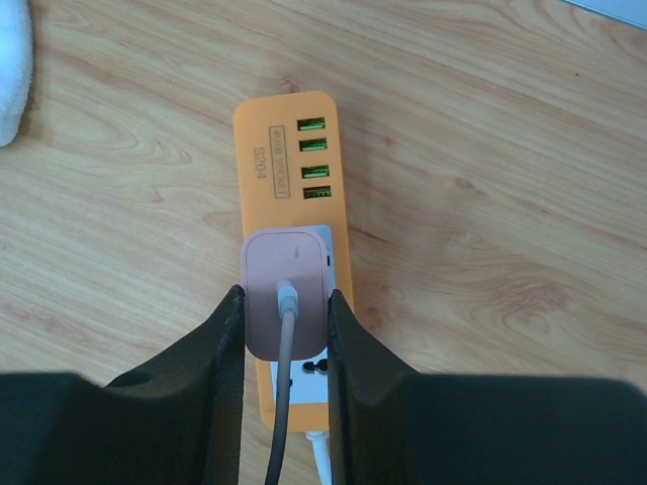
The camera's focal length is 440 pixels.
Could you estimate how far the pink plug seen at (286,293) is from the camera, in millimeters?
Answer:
133 mm.
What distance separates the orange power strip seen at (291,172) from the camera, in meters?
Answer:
0.200 m.
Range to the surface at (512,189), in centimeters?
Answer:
22.5 cm.
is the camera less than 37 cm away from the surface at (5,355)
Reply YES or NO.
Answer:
YES.
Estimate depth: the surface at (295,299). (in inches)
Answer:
5.2 in.
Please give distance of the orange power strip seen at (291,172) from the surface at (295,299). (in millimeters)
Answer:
84 mm.
